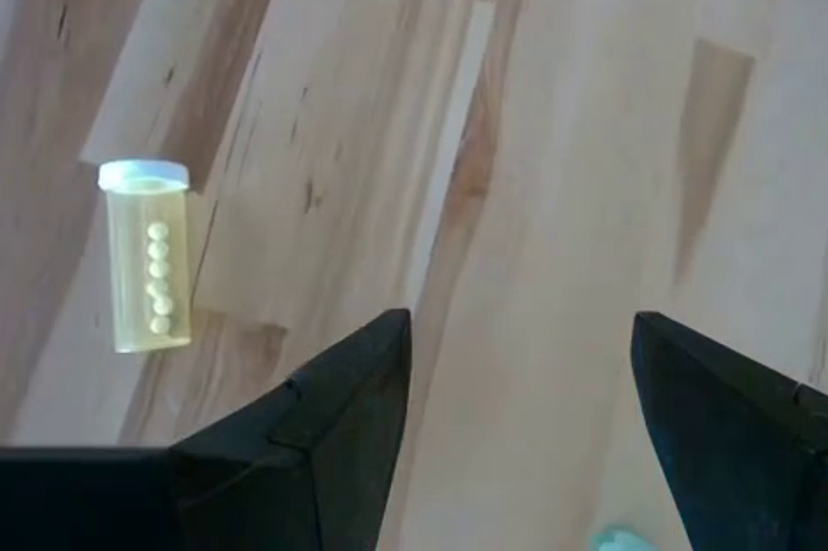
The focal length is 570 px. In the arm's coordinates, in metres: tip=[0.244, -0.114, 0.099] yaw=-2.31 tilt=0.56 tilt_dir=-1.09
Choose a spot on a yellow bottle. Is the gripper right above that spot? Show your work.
Yellow bottle: pixel (144, 185)
Spot straight below the gripper: (448, 339)
Error right in the picture ≈ -0.107 m
Error up in the picture ≈ 0.052 m
Picture right, in the arm's axes = (cos(yaw), sin(yaw)) = (cos(-2.31), sin(-2.31)) = (-0.674, -0.739)
Picture up, in the arm's axes = (-sin(yaw), cos(yaw)) = (0.739, -0.674)
Move = error right × picture right + error up × picture up = -0.107 × (-0.674, -0.739) + 0.052 × (0.739, -0.674) = (0.111, 0.044) m
Target = tip + move = (0.244, -0.114) + (0.111, 0.044) = (0.355, -0.070) m
Length of the move = √(0.111² + 0.044²) = 0.119 m
Lined up (within 0.02 m)? 0.119 ≥ 0.02, so no
